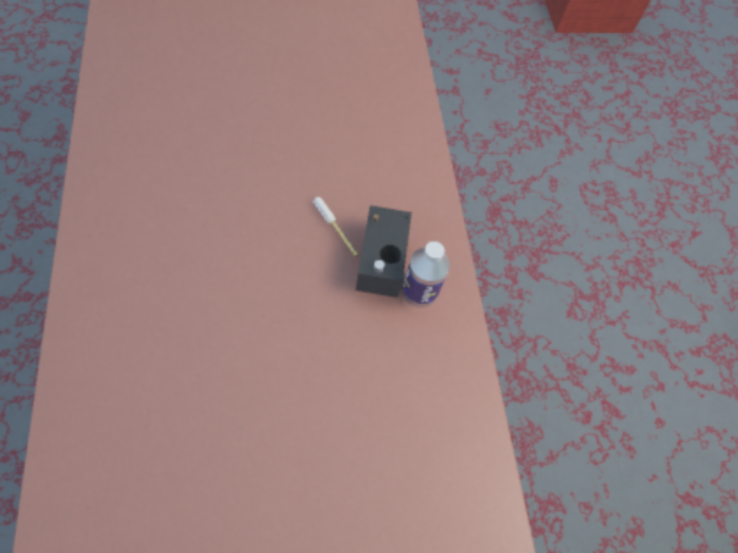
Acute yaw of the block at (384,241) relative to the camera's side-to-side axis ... 82 degrees
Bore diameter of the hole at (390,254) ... 4 centimeters
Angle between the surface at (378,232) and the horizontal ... 0 degrees
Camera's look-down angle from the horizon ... 61 degrees
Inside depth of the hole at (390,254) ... 4 centimeters
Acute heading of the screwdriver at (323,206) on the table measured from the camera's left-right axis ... 57 degrees
